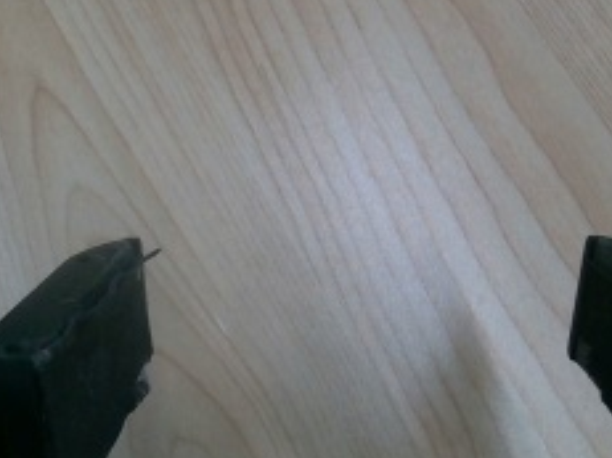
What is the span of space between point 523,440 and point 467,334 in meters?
0.026

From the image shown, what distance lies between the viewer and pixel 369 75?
0.155m

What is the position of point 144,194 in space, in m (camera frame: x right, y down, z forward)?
(-0.040, -0.008, 0.144)

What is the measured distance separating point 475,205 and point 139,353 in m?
0.091

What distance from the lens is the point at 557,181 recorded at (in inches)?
5.76

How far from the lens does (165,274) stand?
138 millimetres

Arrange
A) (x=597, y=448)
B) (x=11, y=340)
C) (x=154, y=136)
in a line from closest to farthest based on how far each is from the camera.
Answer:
(x=11, y=340) < (x=597, y=448) < (x=154, y=136)

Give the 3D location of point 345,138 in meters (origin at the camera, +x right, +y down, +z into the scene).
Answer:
(0.010, -0.023, 0.149)

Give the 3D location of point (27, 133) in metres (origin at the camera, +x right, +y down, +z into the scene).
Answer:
(-0.071, -0.024, 0.149)

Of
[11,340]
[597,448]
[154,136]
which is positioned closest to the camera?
[11,340]

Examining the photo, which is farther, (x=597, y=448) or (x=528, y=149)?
(x=528, y=149)

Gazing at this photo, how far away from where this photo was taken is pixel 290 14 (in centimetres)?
16.0

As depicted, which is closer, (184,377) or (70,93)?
(184,377)

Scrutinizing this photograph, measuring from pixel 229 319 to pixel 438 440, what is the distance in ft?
0.180

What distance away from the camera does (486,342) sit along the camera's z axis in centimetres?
13.4

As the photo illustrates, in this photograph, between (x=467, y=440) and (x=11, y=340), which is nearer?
(x=11, y=340)

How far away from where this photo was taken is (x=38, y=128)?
149mm

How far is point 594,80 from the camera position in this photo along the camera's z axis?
0.509 ft

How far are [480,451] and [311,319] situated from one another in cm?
4.8

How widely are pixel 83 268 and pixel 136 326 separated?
0.50 inches

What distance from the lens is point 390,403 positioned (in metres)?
0.130

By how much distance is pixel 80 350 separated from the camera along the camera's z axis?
0.071 meters

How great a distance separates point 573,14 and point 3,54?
0.514 ft
